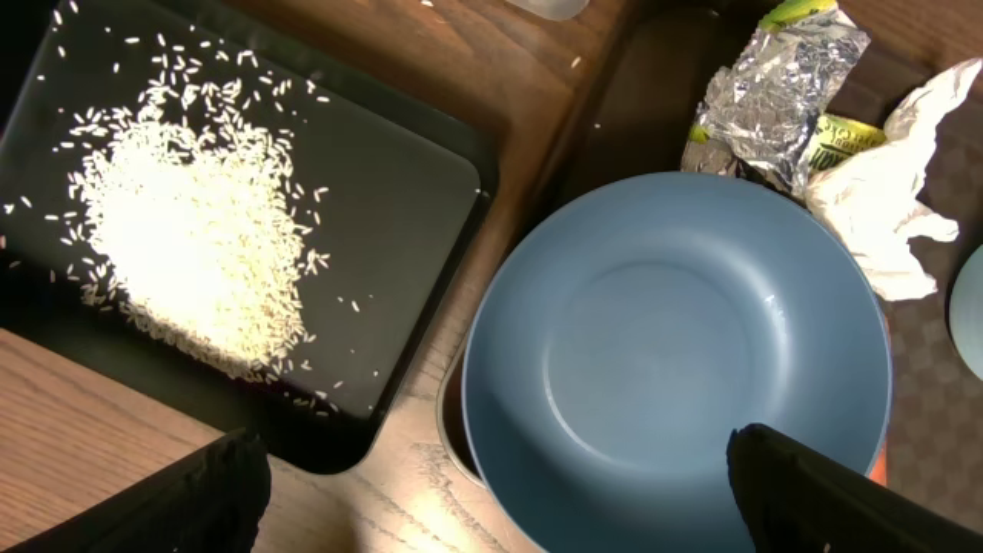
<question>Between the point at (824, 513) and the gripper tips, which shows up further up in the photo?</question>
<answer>The gripper tips.</answer>
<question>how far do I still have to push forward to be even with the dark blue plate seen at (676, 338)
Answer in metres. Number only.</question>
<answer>0.164</answer>
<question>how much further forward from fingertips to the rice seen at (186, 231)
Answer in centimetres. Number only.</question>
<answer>18.6</answer>
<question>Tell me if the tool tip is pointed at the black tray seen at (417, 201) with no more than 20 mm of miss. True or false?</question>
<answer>False.</answer>
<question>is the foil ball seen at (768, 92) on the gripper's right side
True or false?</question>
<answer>True.</answer>
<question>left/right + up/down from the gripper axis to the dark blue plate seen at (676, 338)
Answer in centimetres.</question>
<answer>right: 10.1; down: 8.0</answer>
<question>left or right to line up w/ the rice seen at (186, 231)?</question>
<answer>left</answer>
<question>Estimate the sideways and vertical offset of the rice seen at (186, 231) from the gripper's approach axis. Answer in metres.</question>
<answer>left: 0.171; down: 0.025</answer>
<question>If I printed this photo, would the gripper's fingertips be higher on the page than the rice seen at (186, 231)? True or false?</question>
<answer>False.</answer>
